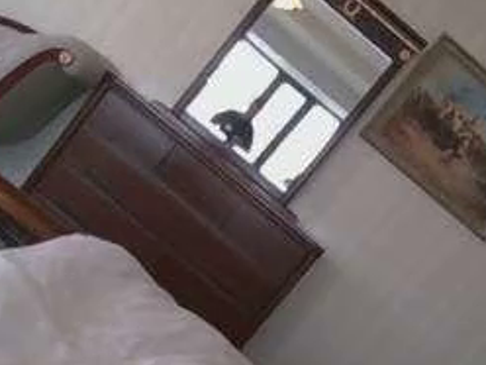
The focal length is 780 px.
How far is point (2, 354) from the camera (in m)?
0.90
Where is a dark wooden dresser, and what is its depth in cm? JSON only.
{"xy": [140, 181], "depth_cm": 317.9}
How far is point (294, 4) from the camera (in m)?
3.51
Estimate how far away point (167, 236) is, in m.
3.20
